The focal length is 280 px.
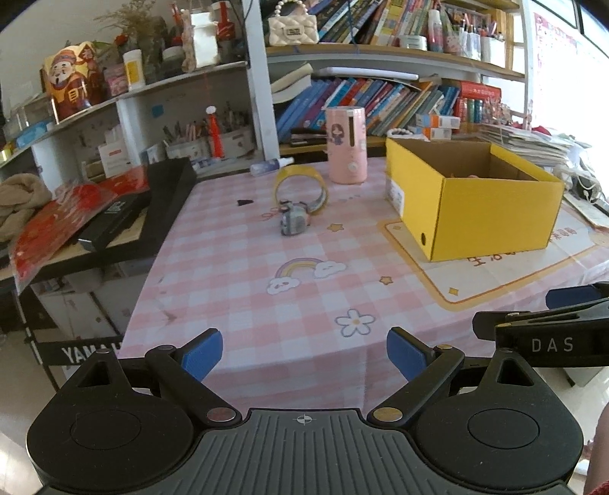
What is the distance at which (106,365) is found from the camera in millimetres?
72

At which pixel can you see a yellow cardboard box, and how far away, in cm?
(495, 217), 31.2 cm

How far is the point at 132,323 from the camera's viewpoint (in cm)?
30.5

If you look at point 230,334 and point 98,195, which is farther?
point 98,195

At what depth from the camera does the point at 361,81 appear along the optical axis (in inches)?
27.70

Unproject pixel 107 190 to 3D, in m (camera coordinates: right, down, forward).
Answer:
(-0.501, -0.181, 0.571)

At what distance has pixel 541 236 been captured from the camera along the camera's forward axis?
33.5 centimetres

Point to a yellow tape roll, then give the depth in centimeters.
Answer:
(302,187), 59.9 centimeters

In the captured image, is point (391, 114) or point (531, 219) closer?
point (531, 219)

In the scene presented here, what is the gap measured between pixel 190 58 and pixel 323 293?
63.6 cm

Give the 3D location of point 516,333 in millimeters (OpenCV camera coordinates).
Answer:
(100, 33, 105)

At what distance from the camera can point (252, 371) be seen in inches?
9.99

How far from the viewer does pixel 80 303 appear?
3.008ft

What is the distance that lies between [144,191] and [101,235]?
0.564ft

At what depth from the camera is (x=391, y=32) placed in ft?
2.011

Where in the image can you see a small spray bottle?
(272, 166)

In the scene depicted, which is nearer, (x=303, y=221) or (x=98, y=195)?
(x=303, y=221)

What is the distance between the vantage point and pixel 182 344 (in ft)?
0.910

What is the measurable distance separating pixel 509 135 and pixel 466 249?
54.7 cm

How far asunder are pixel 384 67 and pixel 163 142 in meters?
0.770
